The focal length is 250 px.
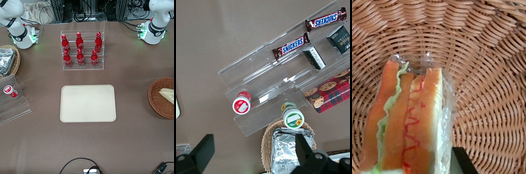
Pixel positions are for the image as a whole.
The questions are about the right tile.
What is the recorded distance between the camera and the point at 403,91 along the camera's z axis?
192 millimetres

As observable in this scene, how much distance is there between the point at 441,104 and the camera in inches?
7.65

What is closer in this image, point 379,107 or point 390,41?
point 379,107

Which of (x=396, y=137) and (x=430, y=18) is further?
(x=430, y=18)

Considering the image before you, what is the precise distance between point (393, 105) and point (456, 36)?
0.347 feet

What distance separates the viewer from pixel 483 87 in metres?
0.259

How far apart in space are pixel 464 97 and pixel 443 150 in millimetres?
89

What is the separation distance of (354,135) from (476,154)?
12.4 centimetres

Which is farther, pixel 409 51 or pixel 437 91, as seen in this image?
pixel 409 51

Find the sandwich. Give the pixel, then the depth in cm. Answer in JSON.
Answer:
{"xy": [410, 135], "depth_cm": 15.3}

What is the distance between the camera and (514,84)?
0.267 meters

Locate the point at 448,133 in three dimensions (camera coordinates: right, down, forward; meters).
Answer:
(0.007, 0.035, 0.200)

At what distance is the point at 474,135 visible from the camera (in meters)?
0.264

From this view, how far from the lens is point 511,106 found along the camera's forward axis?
0.883 ft

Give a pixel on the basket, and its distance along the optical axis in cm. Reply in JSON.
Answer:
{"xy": [515, 74], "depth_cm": 26.6}

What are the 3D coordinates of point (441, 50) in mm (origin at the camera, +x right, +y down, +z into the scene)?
(2, -35, 247)

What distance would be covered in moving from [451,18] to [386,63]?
0.074 metres

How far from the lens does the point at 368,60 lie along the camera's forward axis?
23.6 centimetres

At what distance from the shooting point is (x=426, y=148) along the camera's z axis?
0.485 ft
